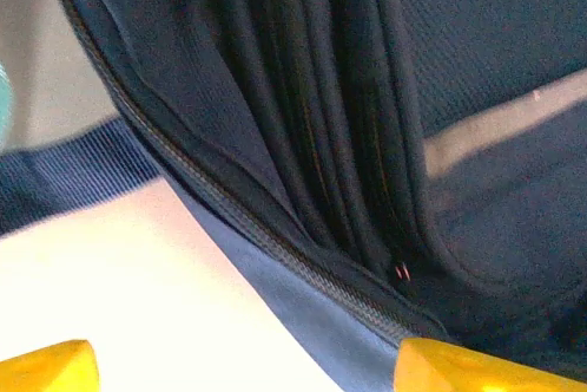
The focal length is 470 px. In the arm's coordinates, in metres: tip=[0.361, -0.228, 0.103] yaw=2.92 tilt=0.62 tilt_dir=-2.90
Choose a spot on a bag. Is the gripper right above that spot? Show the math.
Bag: pixel (448, 125)
Where the gripper would land: (119, 255)
Gap right in the image ≈ 0.091 m
Gap up in the image ≈ 0.044 m
Image right, in the arm's axes = (cos(yaw), sin(yaw)) = (cos(2.92), sin(2.92)) = (-0.976, 0.220)
Image up, in the arm's axes = (-sin(yaw), cos(yaw)) = (-0.220, -0.976)
Move = gap right × image right + gap up × image up = 0.091 × (-0.976, 0.220) + 0.044 × (-0.220, -0.976) = (-0.098, -0.023) m
Target = tip + move = (0.361, -0.228) + (-0.098, -0.023) = (0.263, -0.251) m
Distance to move = √((-0.098)² + (-0.023)²) = 0.101 m
Lined up (within 0.02 m)? 0.101 ≥ 0.02, so no
